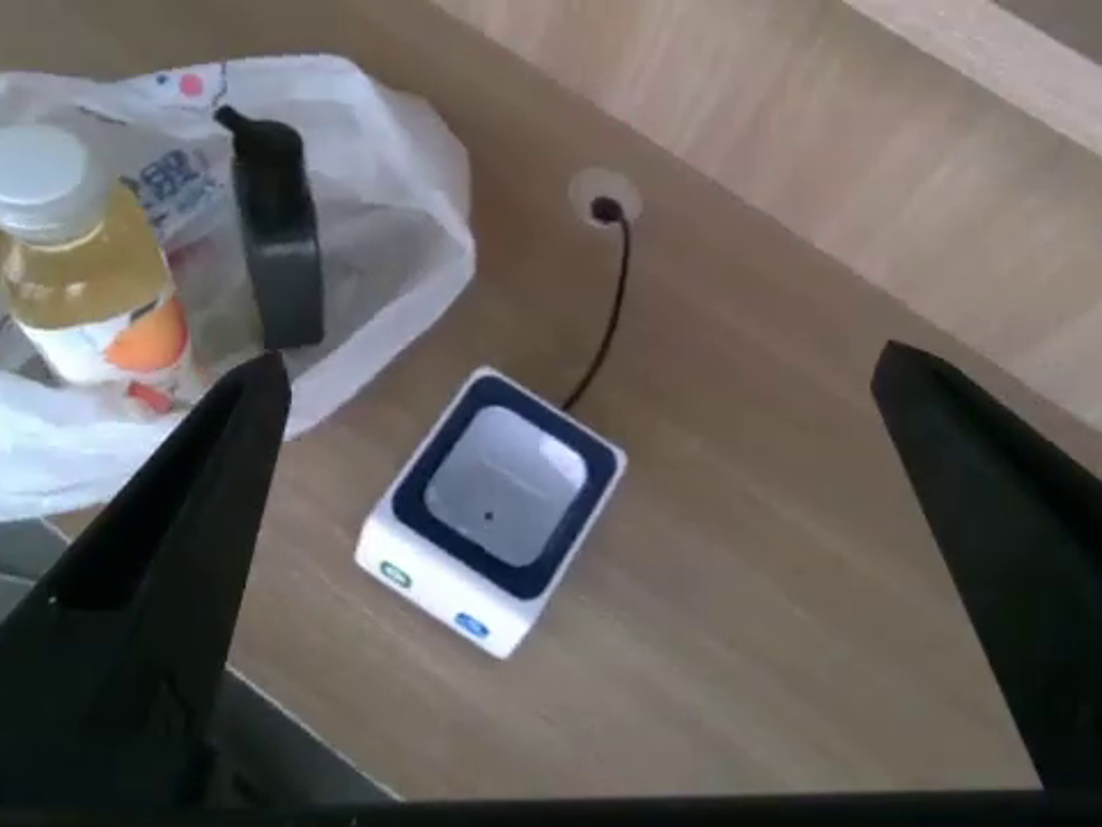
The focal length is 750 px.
How wide is the bottle from the gripper's point of view, in inches? 2.4 in.
Need the bottle's length. Use inches. 4.8 in.
From where this photo was taken, how far away is the bottle, in inches? 11.0 in.
